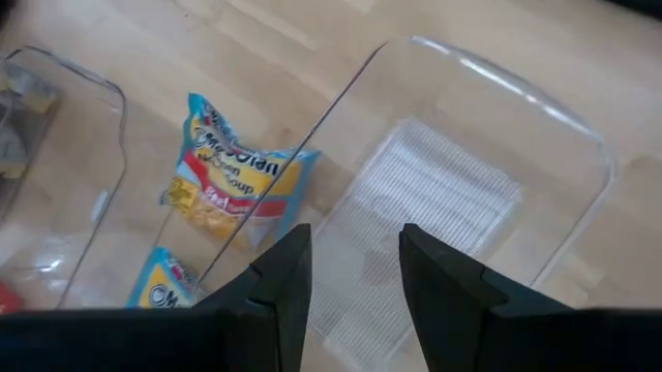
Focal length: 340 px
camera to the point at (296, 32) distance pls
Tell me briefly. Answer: It's about 35.3 centimeters away.
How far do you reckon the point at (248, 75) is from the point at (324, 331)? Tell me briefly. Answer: About 26.8 centimeters.
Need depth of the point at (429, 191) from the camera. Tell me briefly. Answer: Roughly 29.1 centimeters.
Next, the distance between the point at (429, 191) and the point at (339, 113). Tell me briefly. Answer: The distance is about 11.3 centimeters.
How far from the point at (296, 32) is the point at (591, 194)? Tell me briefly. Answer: Estimated: 30.7 centimeters.
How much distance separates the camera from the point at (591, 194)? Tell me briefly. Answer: 25.9 centimeters.
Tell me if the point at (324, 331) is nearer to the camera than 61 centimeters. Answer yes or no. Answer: yes
